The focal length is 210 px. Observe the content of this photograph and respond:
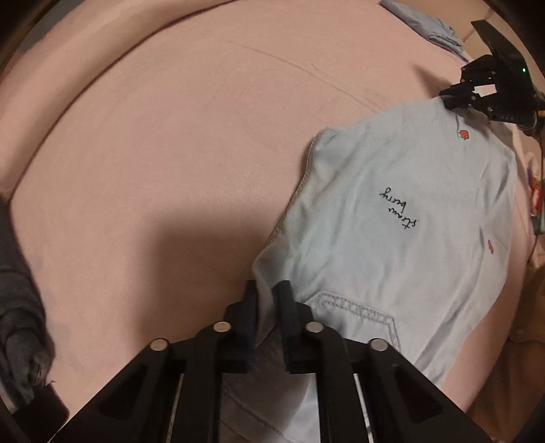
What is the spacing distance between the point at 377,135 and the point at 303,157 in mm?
60

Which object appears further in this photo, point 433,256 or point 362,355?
point 433,256

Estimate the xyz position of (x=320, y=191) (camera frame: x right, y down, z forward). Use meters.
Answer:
(0.028, -0.022, 0.114)

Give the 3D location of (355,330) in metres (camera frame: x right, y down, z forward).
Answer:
(0.049, 0.057, 0.105)

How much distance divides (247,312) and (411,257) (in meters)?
0.110

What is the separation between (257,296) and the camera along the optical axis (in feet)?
0.315

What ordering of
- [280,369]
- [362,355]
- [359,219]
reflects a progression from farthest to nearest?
[359,219] > [280,369] > [362,355]

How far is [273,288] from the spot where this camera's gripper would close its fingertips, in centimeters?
3.0

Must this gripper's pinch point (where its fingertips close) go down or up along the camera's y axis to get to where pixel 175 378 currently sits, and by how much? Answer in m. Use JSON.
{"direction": "down", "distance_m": 0.020}

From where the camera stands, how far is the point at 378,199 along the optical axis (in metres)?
0.119

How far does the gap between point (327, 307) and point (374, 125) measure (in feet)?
0.437

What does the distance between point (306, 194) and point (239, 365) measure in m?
0.090

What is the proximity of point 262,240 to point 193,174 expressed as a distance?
60mm

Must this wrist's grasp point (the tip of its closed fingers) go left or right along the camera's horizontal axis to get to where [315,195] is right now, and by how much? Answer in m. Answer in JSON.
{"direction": "right", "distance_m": 0.025}

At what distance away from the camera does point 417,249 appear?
0.118 meters

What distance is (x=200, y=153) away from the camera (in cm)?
12.6

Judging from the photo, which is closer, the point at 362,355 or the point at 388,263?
the point at 362,355

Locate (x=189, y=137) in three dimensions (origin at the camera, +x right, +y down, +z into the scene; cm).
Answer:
(-5.7, -6.5, 12.7)

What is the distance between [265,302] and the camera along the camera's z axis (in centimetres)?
9.8

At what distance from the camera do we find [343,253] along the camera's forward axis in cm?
11.3

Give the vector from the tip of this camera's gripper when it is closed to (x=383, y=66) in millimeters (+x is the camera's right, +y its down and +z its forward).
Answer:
(153, -260, 59)

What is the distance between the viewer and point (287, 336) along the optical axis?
0.230ft

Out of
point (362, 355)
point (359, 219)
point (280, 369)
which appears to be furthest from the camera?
point (359, 219)

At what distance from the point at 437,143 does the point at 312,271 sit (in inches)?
7.18

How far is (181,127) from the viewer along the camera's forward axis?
0.127 m

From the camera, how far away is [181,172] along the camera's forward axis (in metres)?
0.122

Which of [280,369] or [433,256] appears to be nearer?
[280,369]
